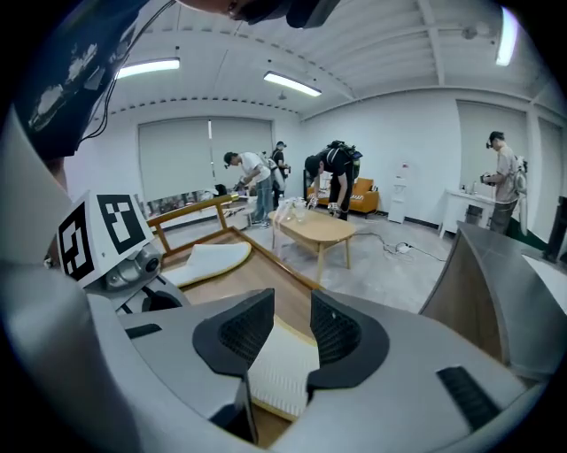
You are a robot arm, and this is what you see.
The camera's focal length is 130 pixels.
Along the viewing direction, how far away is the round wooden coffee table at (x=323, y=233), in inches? 37.9 inches
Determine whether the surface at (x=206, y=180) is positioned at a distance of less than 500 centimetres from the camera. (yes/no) yes
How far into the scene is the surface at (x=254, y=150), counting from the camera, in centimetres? 337.1 centimetres
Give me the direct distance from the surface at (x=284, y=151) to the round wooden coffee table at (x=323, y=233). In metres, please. 3.590 metres
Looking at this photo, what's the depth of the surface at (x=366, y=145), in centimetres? 249.4 centimetres
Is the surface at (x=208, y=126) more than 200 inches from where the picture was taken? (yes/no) no
